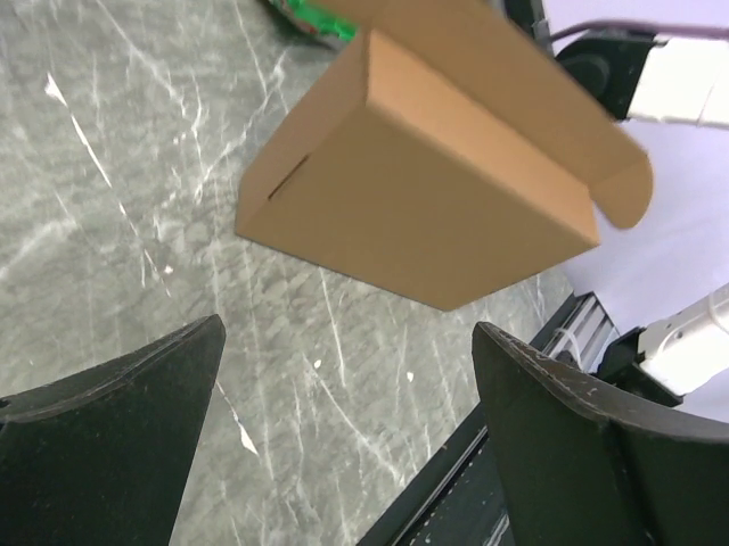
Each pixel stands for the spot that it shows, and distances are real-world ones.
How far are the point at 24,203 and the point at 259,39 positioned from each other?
31.9cm

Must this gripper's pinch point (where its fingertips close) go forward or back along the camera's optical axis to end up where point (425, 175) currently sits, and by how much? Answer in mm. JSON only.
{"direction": "forward", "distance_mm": 156}

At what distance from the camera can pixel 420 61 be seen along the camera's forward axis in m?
0.292

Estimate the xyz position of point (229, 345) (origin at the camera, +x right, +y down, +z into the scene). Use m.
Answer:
(-0.103, 0.053, 0.343)

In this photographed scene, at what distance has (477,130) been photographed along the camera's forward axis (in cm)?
30.7

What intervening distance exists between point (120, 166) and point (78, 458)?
0.324 m

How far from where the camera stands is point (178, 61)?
41.7 centimetres

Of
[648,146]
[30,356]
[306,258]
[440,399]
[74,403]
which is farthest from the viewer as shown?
[648,146]

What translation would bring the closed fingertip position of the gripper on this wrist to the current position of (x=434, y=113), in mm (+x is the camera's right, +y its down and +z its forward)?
(52, -122, 135)

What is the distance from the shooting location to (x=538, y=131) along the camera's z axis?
334 millimetres

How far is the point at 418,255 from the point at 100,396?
334mm

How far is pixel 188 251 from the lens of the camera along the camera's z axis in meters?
0.351

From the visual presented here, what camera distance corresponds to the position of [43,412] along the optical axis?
72 millimetres

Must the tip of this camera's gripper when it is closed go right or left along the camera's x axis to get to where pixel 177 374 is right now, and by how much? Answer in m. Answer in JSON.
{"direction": "left", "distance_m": 0.042}

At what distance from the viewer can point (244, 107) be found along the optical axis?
446mm

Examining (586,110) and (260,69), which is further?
(260,69)

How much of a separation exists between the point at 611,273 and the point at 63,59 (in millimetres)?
781

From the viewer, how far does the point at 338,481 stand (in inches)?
13.95

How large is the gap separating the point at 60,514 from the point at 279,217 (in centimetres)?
29.8

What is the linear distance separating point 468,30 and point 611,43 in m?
0.129

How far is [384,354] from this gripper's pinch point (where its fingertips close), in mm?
292

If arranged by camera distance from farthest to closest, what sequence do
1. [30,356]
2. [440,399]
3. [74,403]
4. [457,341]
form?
[457,341] → [440,399] → [30,356] → [74,403]

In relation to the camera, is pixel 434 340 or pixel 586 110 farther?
pixel 434 340

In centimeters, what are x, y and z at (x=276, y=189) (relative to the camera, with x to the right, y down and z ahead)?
(-6.4, -6.4, 32.9)

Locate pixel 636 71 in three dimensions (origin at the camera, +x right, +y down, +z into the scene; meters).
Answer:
(0.201, -0.151, 0.324)

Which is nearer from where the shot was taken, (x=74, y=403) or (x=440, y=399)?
(x=74, y=403)

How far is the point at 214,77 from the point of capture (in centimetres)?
43.7
